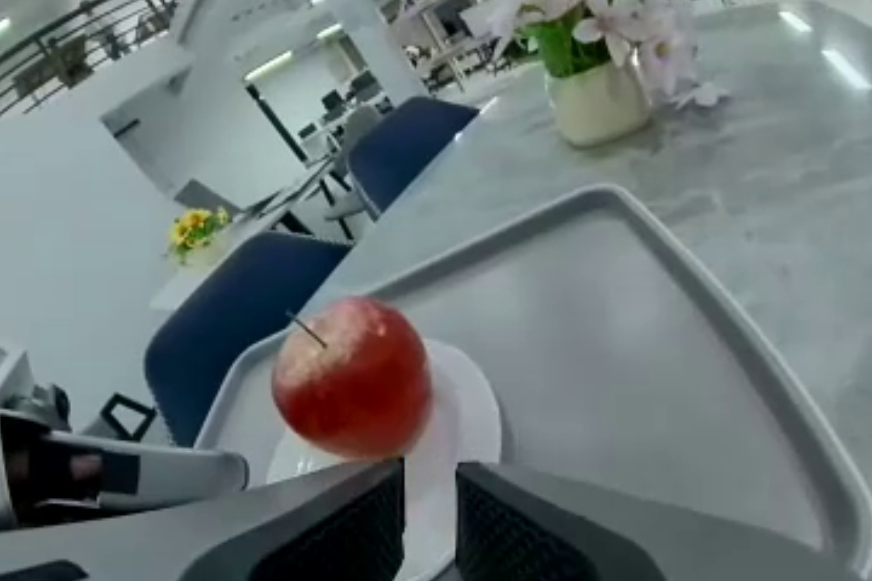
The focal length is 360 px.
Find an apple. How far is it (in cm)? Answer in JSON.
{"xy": [350, 378], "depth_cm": 14.8}
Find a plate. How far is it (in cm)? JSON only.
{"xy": [461, 432], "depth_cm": 16.5}
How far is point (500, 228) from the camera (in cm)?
26.5
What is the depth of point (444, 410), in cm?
17.9
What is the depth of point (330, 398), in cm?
14.5
